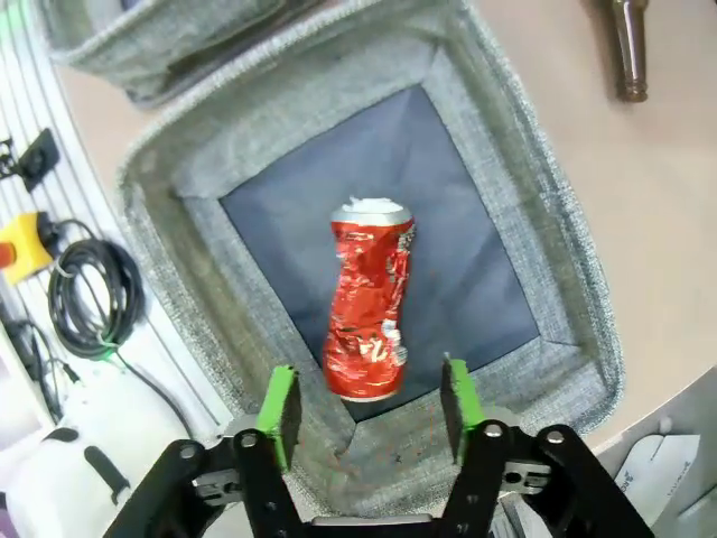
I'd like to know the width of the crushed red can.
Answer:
1.6 inches.
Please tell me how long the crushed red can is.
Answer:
4.8 inches.
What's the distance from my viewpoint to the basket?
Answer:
10.1 inches.
